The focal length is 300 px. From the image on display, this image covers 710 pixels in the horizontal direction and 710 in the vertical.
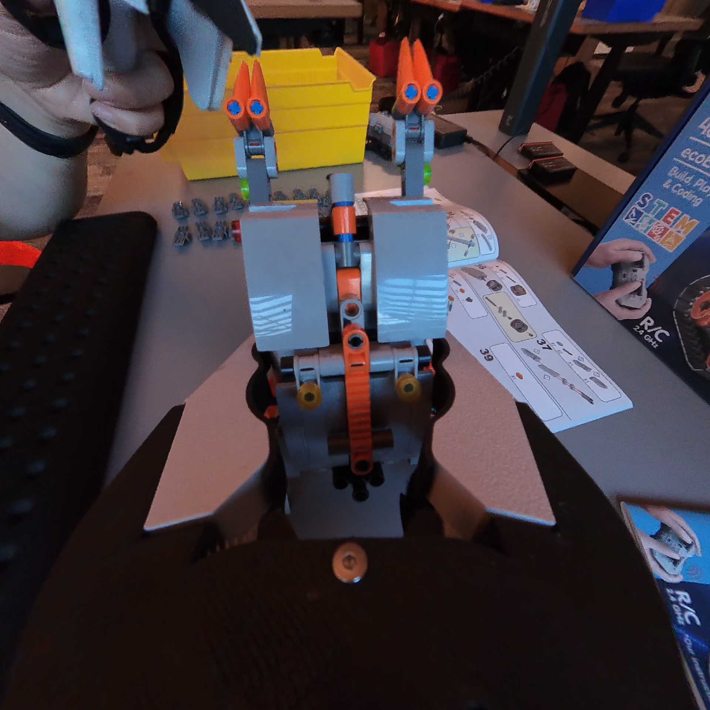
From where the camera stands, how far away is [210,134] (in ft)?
1.281

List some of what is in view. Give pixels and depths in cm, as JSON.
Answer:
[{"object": "orange toothed bar", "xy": [358, 399], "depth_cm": 10.3}, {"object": "grey table", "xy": [184, 307], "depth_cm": 27.8}]

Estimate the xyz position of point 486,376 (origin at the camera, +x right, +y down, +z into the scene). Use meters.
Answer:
(0.044, 0.007, 0.100)

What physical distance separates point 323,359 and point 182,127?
17.77 inches

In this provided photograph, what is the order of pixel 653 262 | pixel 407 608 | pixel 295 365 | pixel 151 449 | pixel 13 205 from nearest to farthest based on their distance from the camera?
pixel 407 608 → pixel 151 449 → pixel 295 365 → pixel 653 262 → pixel 13 205

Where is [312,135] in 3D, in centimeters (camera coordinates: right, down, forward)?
(-6.1, -31.1, 42.3)

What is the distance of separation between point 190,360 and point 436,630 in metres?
0.249

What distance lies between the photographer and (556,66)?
8.198 feet

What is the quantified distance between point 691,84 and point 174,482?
10.986 ft

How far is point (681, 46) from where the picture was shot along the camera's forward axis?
5.960 ft

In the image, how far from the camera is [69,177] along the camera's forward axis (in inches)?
11.27

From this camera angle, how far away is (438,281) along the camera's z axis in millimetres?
96

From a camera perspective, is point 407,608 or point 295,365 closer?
point 407,608

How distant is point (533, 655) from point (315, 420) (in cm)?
8.1

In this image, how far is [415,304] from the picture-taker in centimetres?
9.8

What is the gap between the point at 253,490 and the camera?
0.067 meters

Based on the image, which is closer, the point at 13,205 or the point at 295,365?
the point at 295,365

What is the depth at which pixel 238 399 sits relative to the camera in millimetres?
90
